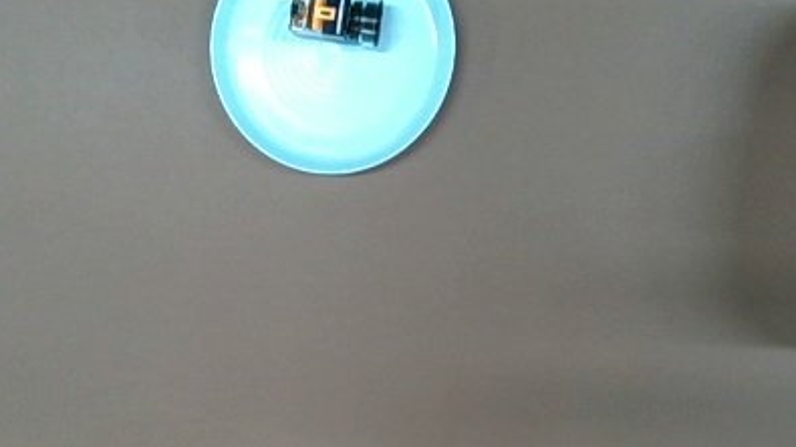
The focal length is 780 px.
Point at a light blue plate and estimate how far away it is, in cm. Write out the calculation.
Position in the image: (327, 107)
Endpoints: (210, 46), (454, 46)
Size in pixels = 454 − 210 = 244 px
Physical size ≈ 18.4 cm
Depth = focal length × physical size / size in pixels = 780 × 18.4 / 244 = 58.8 cm
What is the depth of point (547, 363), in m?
0.636
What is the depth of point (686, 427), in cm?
63.6
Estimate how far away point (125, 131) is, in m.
0.629
